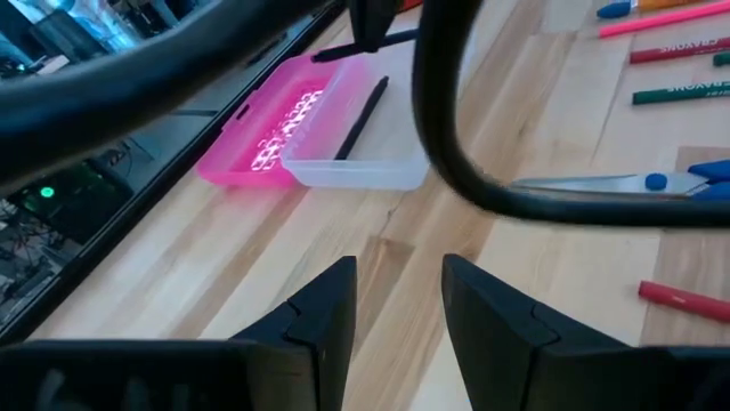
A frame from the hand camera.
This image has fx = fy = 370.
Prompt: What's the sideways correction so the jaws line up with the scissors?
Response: right: 0.172 m

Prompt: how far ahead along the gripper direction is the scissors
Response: 0.095 m

